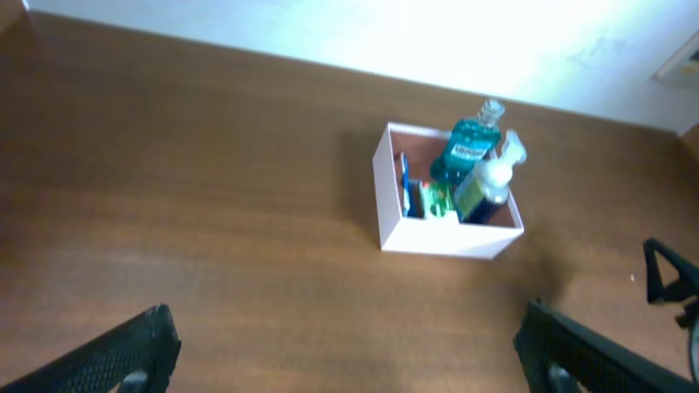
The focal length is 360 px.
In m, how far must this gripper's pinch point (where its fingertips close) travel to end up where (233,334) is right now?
0.387

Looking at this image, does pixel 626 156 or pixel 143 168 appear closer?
pixel 143 168

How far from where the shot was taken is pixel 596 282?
611 mm

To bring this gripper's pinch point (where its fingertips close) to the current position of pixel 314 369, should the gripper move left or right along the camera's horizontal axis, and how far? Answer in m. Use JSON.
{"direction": "left", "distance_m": 0.044}

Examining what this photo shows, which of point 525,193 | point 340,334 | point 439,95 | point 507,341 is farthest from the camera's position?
point 439,95

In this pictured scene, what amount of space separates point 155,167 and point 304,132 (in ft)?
0.842

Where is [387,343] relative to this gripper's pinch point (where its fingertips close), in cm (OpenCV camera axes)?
(4.9, 15.9, 37.1)

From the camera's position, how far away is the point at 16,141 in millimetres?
519

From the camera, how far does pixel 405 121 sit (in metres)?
0.750

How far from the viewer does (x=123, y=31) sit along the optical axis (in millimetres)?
718

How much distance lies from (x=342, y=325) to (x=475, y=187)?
28.9 centimetres

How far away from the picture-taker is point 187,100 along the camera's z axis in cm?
64.4

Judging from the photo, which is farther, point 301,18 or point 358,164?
point 301,18

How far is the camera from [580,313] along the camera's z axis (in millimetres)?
563

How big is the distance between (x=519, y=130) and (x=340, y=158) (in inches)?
18.16

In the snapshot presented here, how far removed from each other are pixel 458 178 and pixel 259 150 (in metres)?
0.358

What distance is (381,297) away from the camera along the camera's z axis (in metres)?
0.503

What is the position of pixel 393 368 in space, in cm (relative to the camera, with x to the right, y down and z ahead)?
(5.5, 21.8, 45.0)

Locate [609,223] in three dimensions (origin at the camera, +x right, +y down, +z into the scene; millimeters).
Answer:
(523, 52, 708)

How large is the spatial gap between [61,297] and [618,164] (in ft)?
3.565

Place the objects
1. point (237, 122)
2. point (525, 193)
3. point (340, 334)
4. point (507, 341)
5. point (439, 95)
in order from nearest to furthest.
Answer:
point (340, 334), point (507, 341), point (237, 122), point (525, 193), point (439, 95)

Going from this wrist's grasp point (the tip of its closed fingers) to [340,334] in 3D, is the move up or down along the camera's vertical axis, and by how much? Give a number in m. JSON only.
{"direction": "down", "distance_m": 0.144}

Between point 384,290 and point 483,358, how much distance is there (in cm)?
16.1

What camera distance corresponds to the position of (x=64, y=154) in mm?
524

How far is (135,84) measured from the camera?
0.638 meters

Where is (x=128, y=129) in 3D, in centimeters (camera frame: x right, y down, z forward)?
(-36.5, -11.2, 57.7)
